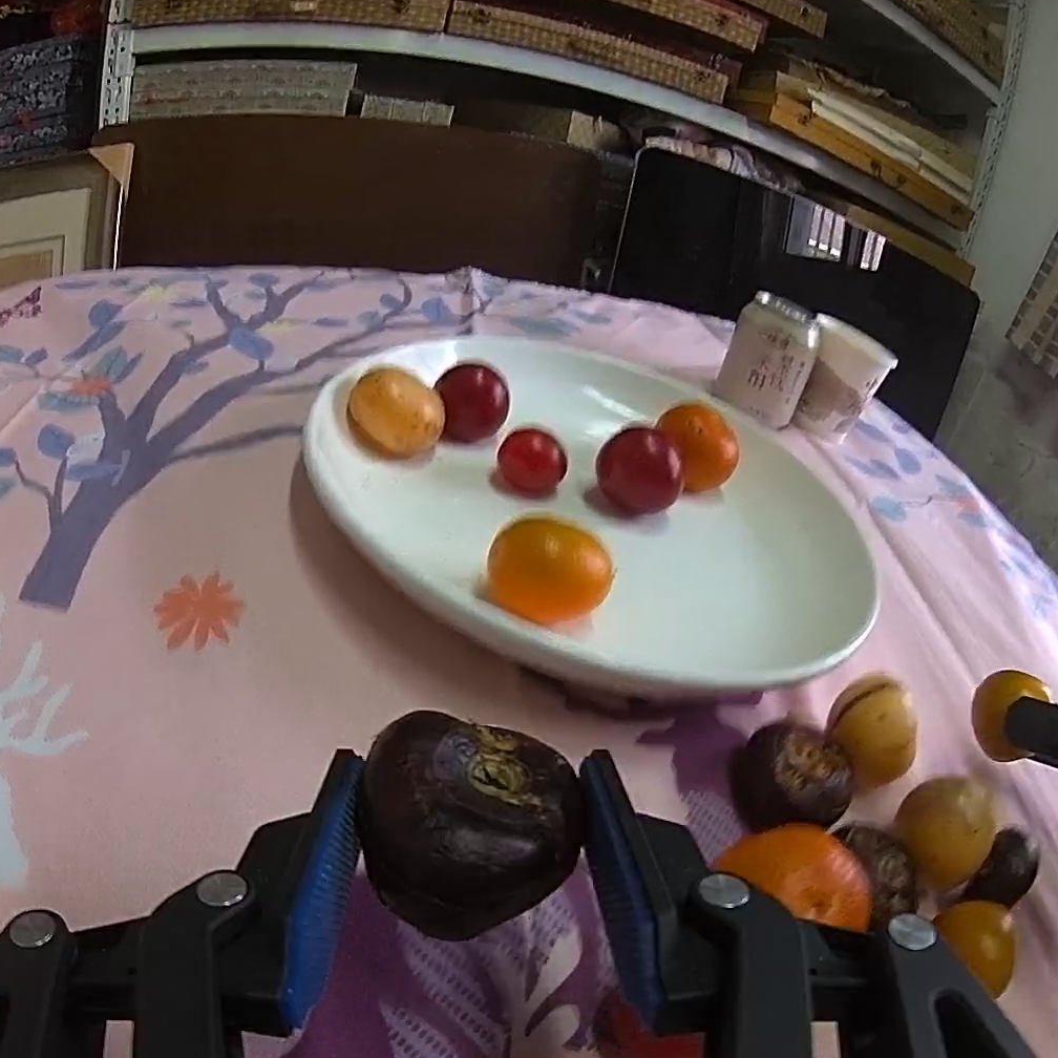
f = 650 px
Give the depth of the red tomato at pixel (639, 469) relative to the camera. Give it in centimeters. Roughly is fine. 27
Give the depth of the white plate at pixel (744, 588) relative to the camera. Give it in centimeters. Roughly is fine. 26
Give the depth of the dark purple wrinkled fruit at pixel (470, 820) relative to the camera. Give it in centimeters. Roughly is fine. 10
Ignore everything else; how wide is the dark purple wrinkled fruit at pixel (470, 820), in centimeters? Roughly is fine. 4
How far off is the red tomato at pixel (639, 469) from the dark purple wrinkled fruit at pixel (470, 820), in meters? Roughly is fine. 0.20
